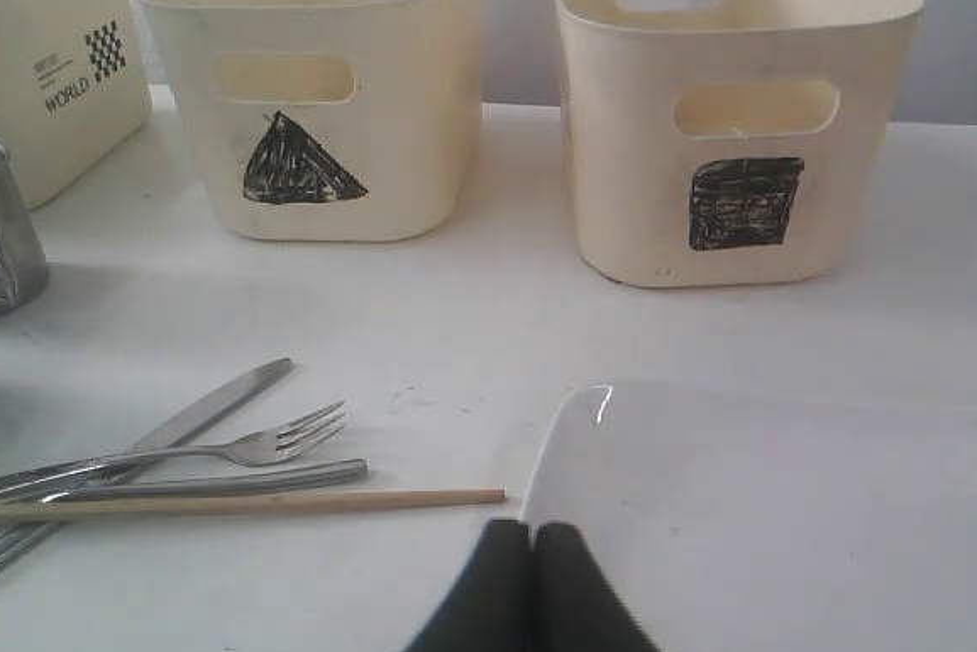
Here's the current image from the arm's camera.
- If the square bin at (737, 136) swapped spots with whatever lies at the centre of the frame, would the centre item head right or left?
- Right.
- If the two vertical halves of the frame changed places, would the square bin at (737, 136) be found to the left of the centre line?
- Yes.
